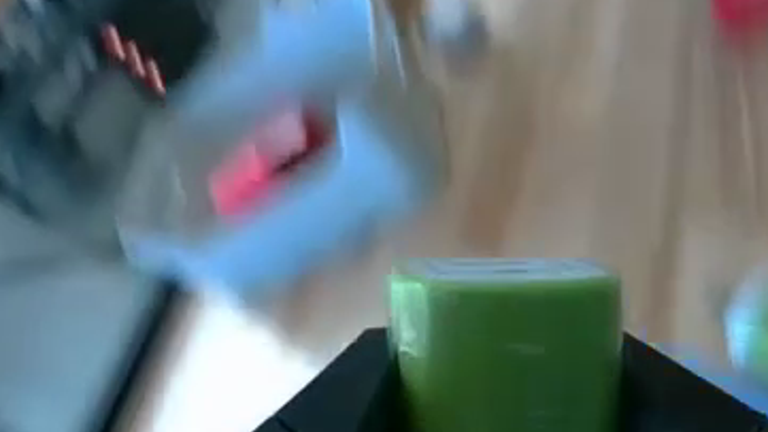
I want to know how far the green plug block located at (507,396) is from the camera. Answer in a sentence.
Answer: The green plug block located at (507,396) sits about 8.3 centimeters away.
